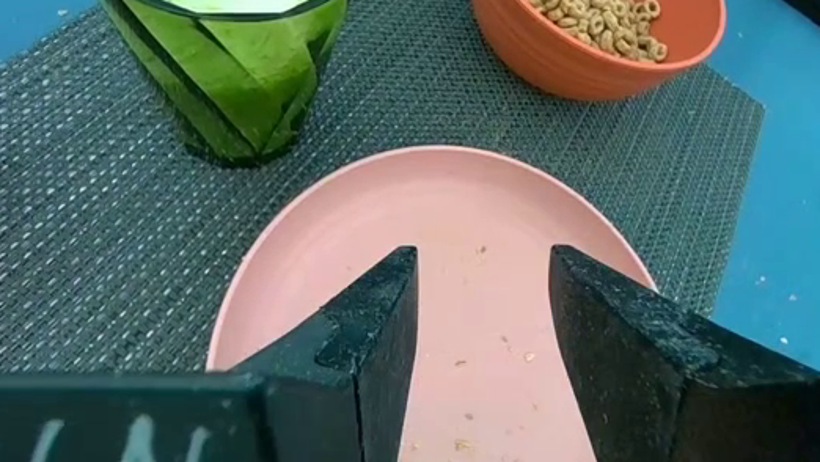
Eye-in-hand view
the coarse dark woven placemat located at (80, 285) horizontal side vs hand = left
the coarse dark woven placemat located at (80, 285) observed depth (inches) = 7.8
